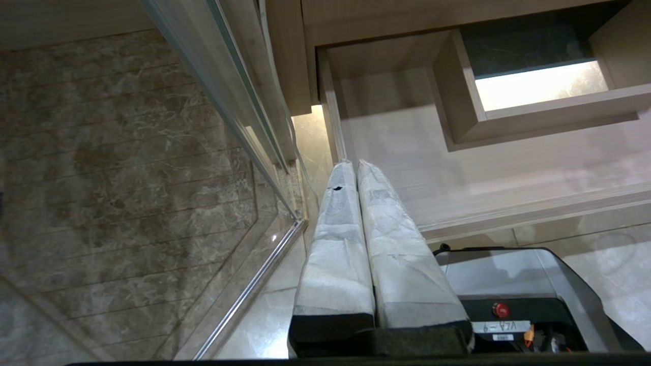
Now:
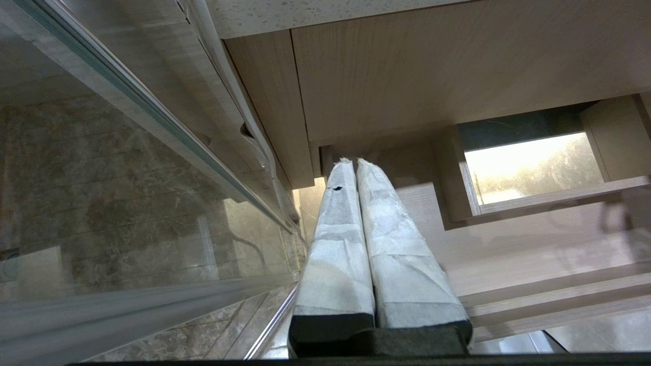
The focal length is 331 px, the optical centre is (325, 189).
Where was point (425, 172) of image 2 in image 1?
[426, 93]
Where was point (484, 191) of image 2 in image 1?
hidden
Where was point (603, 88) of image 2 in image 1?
out of view
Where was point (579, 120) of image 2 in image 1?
[589, 48]
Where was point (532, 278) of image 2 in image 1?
[540, 200]
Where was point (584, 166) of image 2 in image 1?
[594, 90]
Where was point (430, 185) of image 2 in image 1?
[432, 107]
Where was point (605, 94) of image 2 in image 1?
out of view
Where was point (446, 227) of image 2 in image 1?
[450, 149]
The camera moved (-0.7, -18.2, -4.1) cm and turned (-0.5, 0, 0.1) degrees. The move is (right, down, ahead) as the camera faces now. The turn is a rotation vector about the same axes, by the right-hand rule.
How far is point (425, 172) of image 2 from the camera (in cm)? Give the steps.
In image 1: (426, 93)
Lens distortion: small
Without the rotation = (426, 93) rotated by (0.5, 0, -0.1) degrees = (426, 90)
Shift in y = 90 - 172 = -82 px
Pixels from centre = 90 - 189 = -99 px
Depth = (focal length * move down - pixels from centre * move ahead) / shift = (331 * (-18.2) - (-99) * (-4.1)) / (-82) = (-6024.2 - 405.9) / (-82) = -6430.1 / (-82) = 78.4 cm
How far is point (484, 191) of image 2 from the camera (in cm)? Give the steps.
In image 1: hidden, so can't triangulate
Estimated depth ~ 79.9 cm
